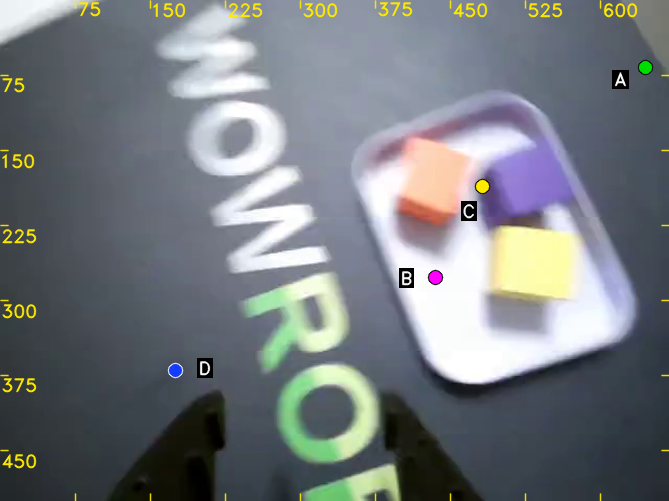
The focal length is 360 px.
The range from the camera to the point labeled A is 16.1 cm.
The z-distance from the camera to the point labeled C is 14.9 cm.
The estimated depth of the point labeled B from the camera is 15.3 cm.
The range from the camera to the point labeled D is 15.5 cm.
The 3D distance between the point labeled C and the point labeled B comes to 4.2 cm.
